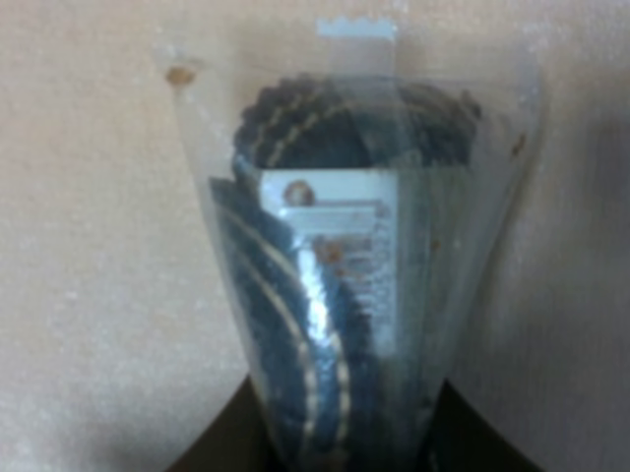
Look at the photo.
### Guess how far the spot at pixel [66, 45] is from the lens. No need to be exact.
The camera is 0.09 m from the spot at pixel [66, 45].

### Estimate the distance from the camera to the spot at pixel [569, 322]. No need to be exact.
0.10 m or so.

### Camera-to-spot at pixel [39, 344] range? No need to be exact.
0.10 m from the camera.

